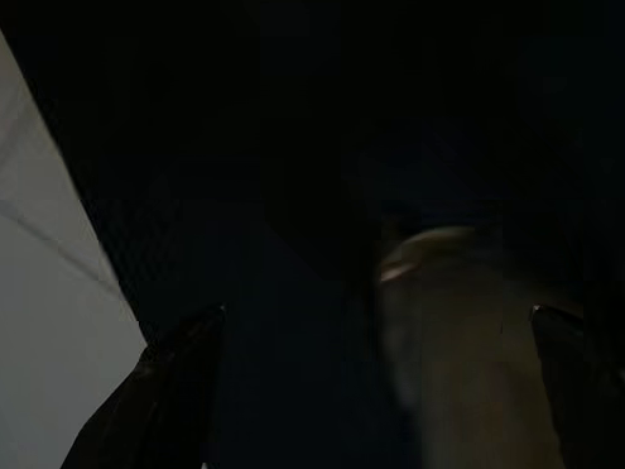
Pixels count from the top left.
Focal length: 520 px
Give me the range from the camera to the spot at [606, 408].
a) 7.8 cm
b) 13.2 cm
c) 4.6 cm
a
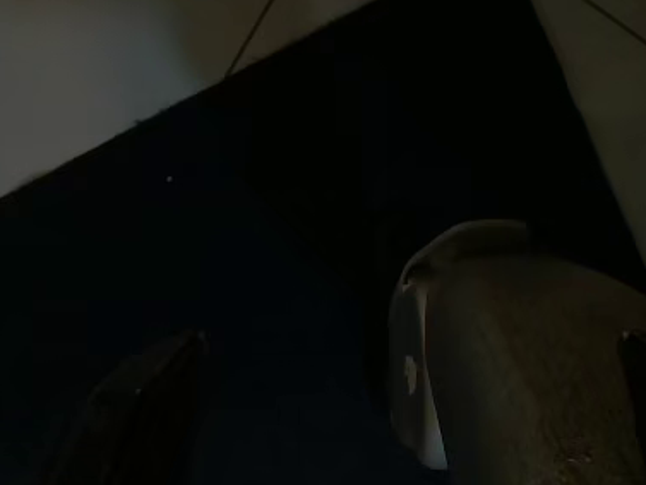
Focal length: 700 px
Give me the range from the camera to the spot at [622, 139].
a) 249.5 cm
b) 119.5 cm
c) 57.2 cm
c
